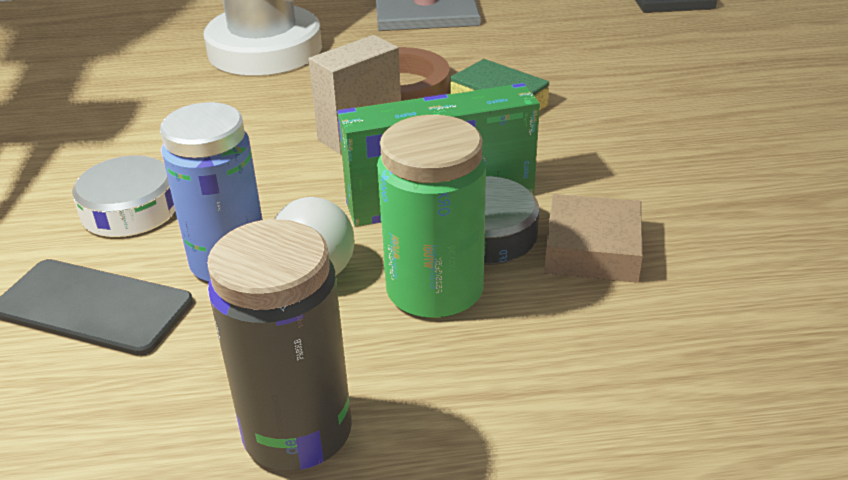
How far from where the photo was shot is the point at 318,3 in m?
1.155

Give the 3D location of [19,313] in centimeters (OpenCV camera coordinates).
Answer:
(-30.5, 5.5, 66.2)

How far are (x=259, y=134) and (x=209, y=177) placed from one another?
0.261 meters

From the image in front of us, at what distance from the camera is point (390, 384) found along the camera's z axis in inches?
23.83

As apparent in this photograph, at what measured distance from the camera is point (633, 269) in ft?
2.224

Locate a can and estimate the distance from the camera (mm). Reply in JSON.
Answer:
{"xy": [124, 196], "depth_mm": 737}

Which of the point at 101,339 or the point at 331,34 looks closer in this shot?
the point at 101,339

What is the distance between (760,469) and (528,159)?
32.5cm

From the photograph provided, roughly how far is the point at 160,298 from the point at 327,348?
0.740 ft

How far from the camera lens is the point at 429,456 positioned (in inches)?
21.84

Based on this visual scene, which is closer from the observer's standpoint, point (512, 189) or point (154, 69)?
point (512, 189)

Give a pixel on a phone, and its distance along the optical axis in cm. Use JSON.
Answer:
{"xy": [94, 306], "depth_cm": 66.6}

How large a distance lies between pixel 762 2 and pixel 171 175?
823mm

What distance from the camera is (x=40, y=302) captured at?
671 millimetres

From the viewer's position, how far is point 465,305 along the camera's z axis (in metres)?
0.654

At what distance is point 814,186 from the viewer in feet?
2.579

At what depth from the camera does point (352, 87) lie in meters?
0.818

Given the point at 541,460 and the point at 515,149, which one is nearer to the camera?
the point at 541,460

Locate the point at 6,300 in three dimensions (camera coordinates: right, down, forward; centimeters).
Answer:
(-32.1, 4.6, 67.4)
